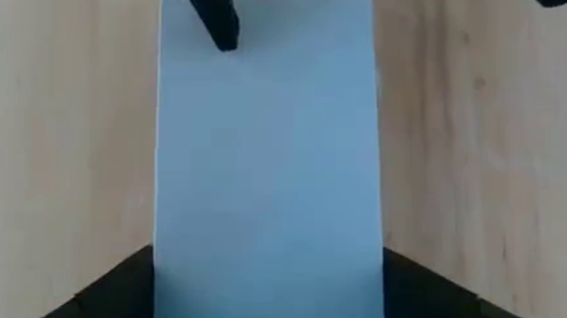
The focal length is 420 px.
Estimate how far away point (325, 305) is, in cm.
8.2
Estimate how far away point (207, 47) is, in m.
0.09
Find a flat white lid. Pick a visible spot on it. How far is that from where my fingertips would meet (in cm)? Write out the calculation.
Where the fingertips would meet: pixel (270, 267), depth: about 10.9 cm
Flat white lid: pixel (268, 195), depth: about 8.3 cm
Forward = object depth - fingertip depth = 8.3 - 10.9 = -2.6 cm
Right of the fingertips: about -0.3 cm
Down from the fingertips: about -1.9 cm
Distance = sqrt(forward^2 + right^2 + down^2) = sqrt((-2.6)^2 + (-0.3)^2 + (-1.9)^2) = 3.2 cm
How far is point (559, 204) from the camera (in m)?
0.13
